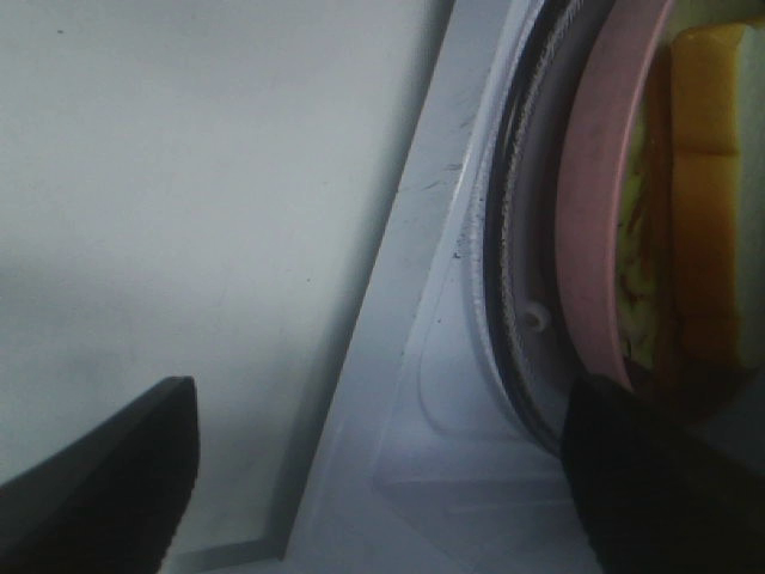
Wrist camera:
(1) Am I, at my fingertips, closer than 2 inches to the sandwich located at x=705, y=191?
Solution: no
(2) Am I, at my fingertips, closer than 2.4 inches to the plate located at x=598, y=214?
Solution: no
